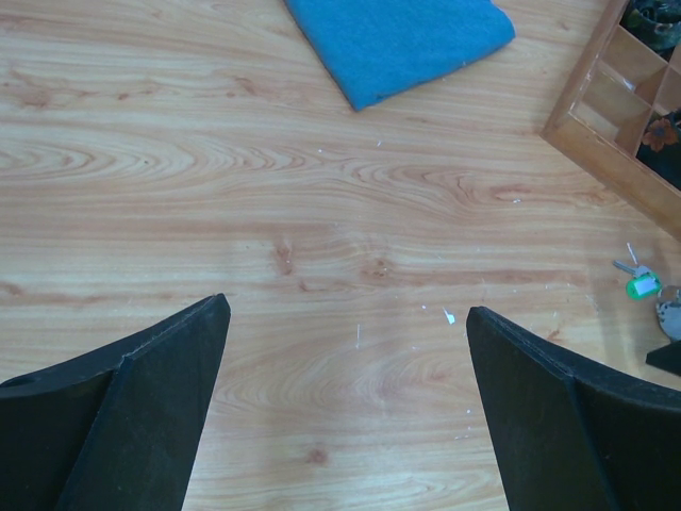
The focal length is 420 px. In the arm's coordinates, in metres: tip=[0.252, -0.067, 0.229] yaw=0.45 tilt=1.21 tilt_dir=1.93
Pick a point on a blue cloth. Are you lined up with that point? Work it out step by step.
Blue cloth: at (379, 47)
Spot straight below the gripper: (286, 360)
Error right in the picture ~ 0.073 m
Error up in the picture ~ 0.330 m
Picture right, in the arm's axes = (cos(yaw), sin(yaw)) = (cos(0.45), sin(0.45)) = (0.900, 0.435)
Picture up, in the arm's axes = (-sin(yaw), cos(yaw)) = (-0.435, 0.900)
Move = error right * picture right + error up * picture up = 0.073 * (0.900, 0.435) + 0.330 * (-0.435, 0.900) = (-0.078, 0.329) m
Target = tip + move = (0.252, -0.067) + (-0.078, 0.329) = (0.174, 0.262) m
Distance to move = sqrt((-0.078)**2 + 0.329**2) = 0.338 m
Lined up (within 0.02 m)? 0.338 >= 0.02, so no
